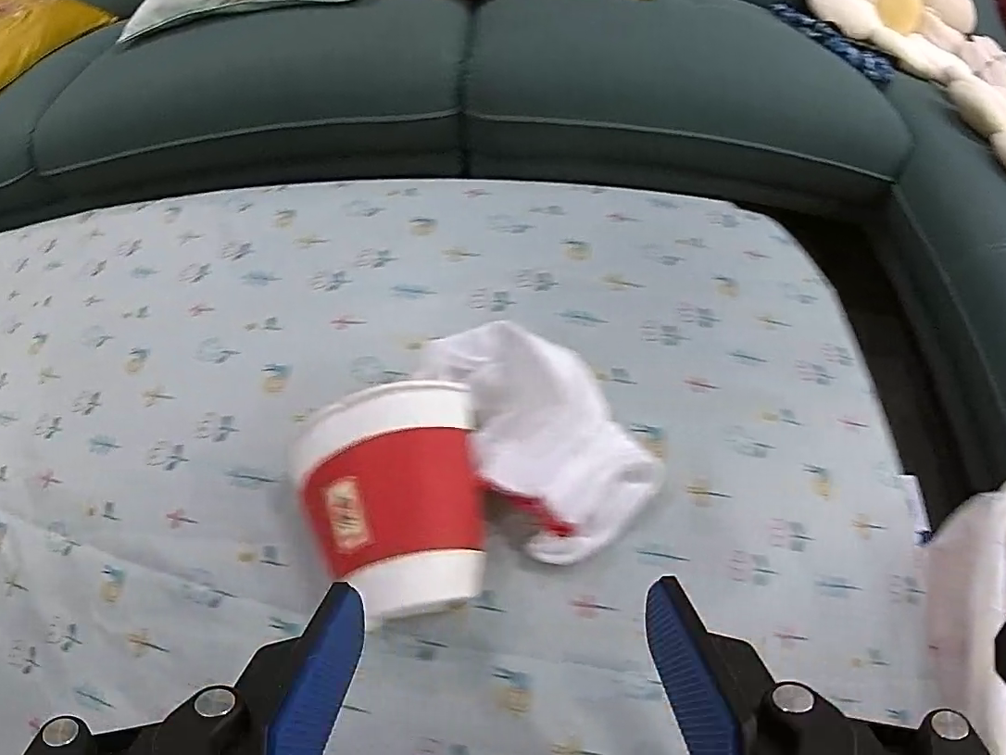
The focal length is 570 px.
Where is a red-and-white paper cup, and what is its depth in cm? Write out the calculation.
Location: (383, 465)
Endpoints: (305, 513), (480, 488)
Size in pixels = sqrt((480 - 305)^2 + (513 - 488)^2) = 177 px
Physical size ≈ 7.1 cm
Depth = focal length * physical size / size in pixels = 570 * 7.1 / 177 = 22.9 cm
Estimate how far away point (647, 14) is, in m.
0.641
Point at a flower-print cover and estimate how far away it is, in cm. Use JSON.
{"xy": [28, 507], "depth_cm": 23.2}
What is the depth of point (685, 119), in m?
0.642
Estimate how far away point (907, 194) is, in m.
0.647
